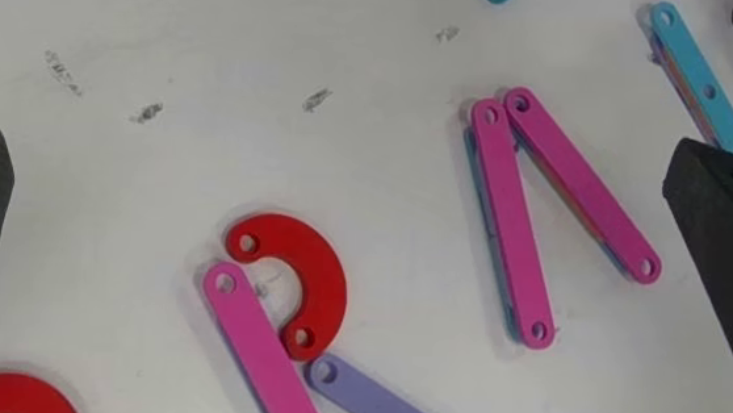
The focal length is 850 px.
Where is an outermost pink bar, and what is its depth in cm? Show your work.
Location: (552, 147)
Endpoints: (511, 91), (652, 282)
Size in the image = sqrt((652 - 511)^2 + (282 - 91)^2) = 237 px
Actual size: about 12.9 cm
Depth = focal length * actual size / size in the image = 850 * 12.9 / 237 = 46.3 cm
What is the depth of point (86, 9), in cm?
39.9
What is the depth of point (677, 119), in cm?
50.0
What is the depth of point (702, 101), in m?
0.496
